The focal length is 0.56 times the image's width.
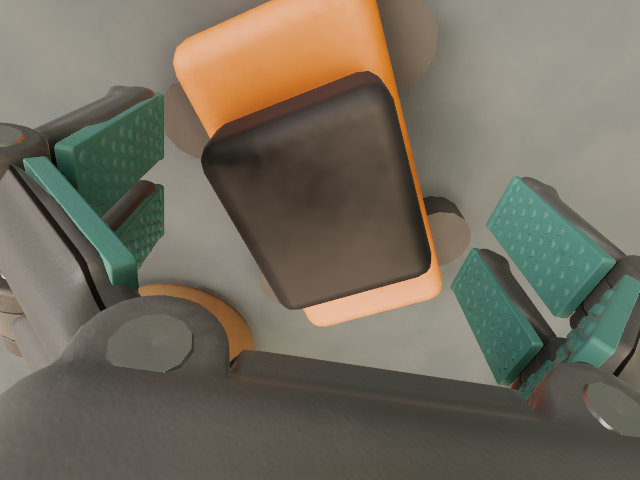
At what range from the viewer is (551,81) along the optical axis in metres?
0.171

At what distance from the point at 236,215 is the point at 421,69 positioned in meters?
0.096

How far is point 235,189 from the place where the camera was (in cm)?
12.4

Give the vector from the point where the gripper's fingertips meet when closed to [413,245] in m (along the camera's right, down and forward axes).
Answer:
(0.032, 0.014, 0.010)

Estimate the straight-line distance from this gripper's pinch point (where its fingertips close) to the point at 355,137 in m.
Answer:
0.025

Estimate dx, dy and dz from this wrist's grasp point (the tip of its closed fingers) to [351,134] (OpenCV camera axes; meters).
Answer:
(0.006, -0.021, -0.014)

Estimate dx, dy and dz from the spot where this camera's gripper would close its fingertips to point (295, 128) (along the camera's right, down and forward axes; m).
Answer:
(-0.011, -0.022, -0.015)

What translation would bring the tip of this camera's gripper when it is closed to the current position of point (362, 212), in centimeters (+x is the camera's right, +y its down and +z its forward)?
(1.1, 0.2, 0.1)

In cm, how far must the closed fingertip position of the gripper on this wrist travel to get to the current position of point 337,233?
1.2

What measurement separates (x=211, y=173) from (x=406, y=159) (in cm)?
6.5

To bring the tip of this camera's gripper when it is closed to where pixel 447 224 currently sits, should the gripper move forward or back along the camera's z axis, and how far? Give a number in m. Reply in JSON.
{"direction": "forward", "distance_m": 0.064}

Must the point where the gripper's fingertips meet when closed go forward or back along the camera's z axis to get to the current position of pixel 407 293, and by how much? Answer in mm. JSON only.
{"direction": "forward", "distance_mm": 68}

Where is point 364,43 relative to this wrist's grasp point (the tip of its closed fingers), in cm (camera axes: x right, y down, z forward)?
(1.2, -5.8, 0.2)

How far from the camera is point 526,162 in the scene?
19.3cm

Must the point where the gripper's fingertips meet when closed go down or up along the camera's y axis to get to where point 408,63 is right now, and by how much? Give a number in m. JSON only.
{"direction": "up", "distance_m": 0.060}

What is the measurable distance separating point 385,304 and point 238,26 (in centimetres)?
14.6

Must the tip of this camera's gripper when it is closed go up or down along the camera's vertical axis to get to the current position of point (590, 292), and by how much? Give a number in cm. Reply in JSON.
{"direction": "down", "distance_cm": 2.6}

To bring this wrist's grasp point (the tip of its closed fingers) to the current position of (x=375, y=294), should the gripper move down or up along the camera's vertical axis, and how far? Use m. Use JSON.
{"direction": "down", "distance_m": 0.041}

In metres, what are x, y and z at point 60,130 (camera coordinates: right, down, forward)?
(-0.053, -0.022, 0.074)

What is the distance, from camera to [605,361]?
6.0cm
